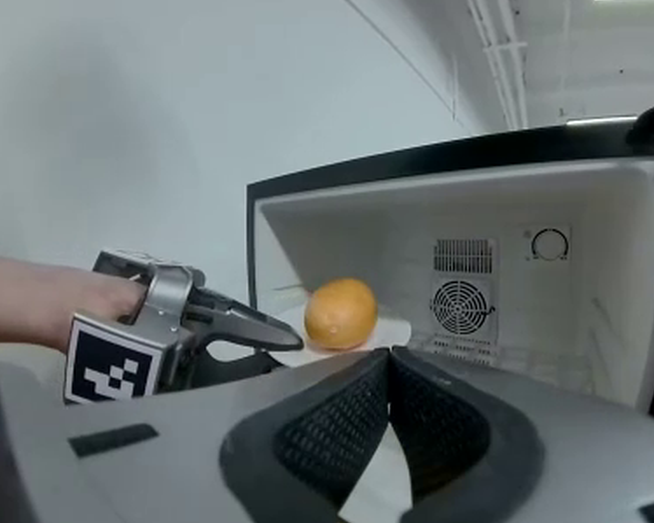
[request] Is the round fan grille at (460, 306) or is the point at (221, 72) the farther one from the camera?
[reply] From the camera's viewpoint, the farther of the round fan grille at (460, 306) and the point at (221, 72) is the point at (221, 72).
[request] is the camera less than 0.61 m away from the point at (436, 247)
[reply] yep
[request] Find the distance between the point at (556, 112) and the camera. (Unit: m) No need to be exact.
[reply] The point at (556, 112) lies at roughly 2.53 m from the camera.
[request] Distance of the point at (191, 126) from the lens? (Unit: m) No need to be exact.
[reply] Looking through the camera, the point at (191, 126) is about 0.50 m away.
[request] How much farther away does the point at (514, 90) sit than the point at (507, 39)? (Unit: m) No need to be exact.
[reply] In this image, the point at (514, 90) is behind the point at (507, 39) by roughly 0.67 m.
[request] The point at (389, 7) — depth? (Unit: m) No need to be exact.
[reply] The estimated depth of the point at (389, 7) from the camera is 0.93 m.
